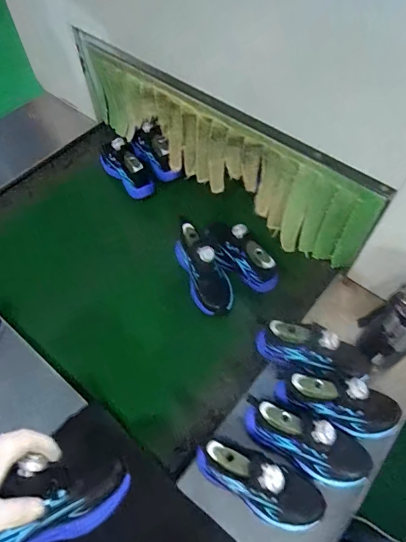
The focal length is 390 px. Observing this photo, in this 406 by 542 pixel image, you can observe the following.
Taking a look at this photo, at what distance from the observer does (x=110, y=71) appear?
899 mm

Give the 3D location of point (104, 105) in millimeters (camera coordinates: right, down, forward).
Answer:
(-267, -446, 1040)

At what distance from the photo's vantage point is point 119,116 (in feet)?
3.35

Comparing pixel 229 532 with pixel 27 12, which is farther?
pixel 27 12

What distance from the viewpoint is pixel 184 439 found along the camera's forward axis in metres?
0.68

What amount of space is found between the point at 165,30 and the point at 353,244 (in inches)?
32.65

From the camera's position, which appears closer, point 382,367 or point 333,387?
point 333,387

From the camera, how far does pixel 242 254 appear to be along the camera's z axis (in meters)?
0.79

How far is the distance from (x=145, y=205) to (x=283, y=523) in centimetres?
74.8

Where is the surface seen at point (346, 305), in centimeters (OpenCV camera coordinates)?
(29.3, 7.1, 78.6)

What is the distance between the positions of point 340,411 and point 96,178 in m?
0.82

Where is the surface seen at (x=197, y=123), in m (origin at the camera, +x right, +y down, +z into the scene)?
(-0.012, -0.318, 0.831)

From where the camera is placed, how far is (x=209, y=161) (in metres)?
0.88

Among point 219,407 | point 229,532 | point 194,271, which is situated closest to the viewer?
point 229,532

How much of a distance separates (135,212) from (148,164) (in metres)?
0.13

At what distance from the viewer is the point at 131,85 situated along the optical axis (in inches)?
35.04

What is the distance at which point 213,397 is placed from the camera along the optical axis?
0.72 metres

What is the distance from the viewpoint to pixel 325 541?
583 mm

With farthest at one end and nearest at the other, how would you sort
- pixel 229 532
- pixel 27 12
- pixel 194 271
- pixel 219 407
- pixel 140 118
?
pixel 27 12, pixel 140 118, pixel 194 271, pixel 219 407, pixel 229 532

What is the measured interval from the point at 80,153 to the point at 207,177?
15.13 inches

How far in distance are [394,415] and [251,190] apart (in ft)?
1.67

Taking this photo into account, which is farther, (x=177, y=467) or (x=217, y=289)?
(x=217, y=289)

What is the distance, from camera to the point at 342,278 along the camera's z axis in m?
0.83
